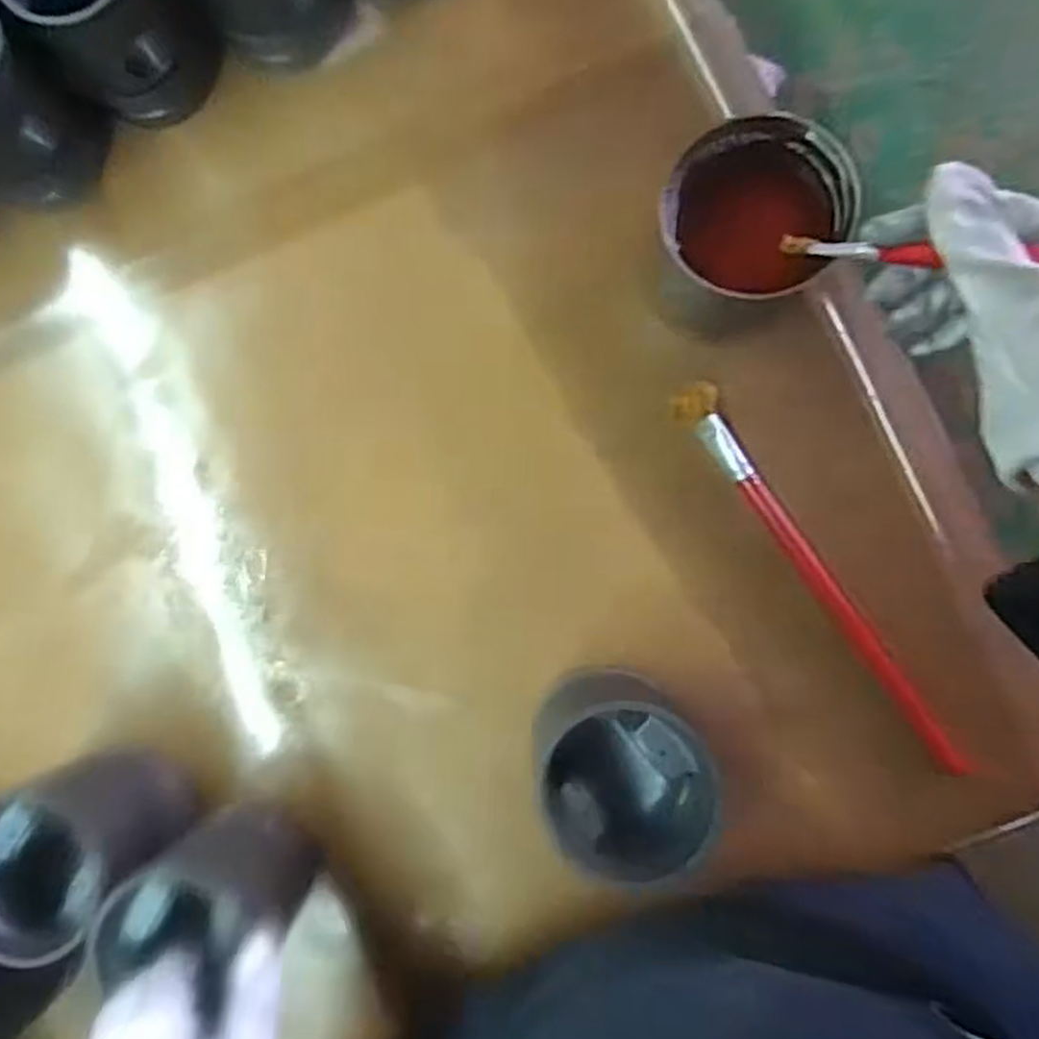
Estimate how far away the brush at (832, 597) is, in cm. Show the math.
Opposite edges: (685, 388), (971, 772)
Physical size parallel to the image plane ≈ 28.3 cm
Apparent size = √((971 − 685)² + (772 − 388)²) = 479 px
Focal length ≈ 760 px
Depth = focal length × physical size / apparent size = 760 × 28.3 / 479 = 44.9 cm
